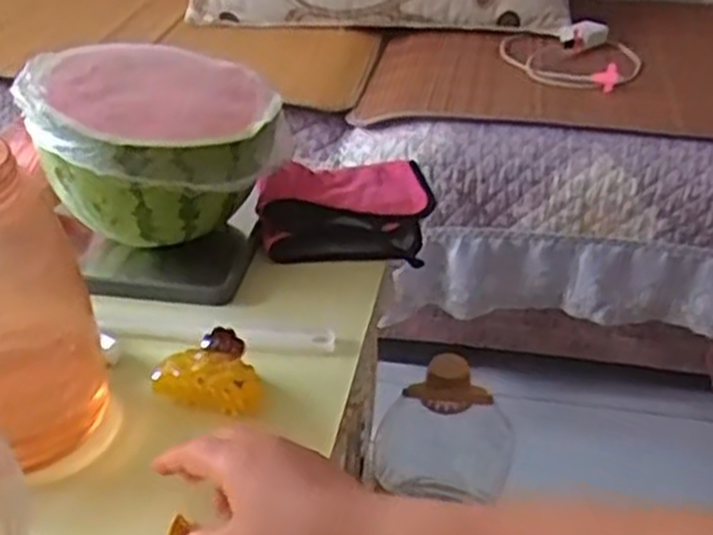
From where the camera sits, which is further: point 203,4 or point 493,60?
point 203,4

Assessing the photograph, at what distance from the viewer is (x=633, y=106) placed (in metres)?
1.255

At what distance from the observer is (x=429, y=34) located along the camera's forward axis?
1.392m

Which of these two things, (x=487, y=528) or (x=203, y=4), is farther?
(x=203, y=4)

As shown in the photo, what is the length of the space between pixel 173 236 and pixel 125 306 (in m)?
0.071

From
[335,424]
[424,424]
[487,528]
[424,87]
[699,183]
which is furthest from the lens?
[424,87]

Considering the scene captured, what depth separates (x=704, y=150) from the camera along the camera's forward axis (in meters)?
1.084

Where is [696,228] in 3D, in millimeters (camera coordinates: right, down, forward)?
(446, -50, 1122)

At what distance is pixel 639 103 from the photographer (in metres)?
1.261

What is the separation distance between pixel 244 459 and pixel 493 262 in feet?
2.637

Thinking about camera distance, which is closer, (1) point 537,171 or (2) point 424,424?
(2) point 424,424

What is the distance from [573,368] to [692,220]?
0.328 m

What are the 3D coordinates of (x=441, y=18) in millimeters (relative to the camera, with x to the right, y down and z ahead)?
(139, -406, 1415)

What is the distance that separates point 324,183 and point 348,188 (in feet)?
0.081

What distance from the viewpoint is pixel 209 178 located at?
0.665 meters

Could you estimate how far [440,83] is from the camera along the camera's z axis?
1270 mm

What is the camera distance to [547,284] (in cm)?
121.6

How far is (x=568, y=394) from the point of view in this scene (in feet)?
4.405

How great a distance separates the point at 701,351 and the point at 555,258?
0.936 feet

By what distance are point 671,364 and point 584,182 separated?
370 millimetres

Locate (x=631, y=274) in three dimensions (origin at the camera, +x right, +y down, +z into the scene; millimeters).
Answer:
(376, 10, 1171)

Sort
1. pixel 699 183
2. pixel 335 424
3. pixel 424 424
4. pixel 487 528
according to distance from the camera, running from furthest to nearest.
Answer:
pixel 699 183 → pixel 424 424 → pixel 335 424 → pixel 487 528

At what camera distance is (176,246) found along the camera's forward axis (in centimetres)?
74.7
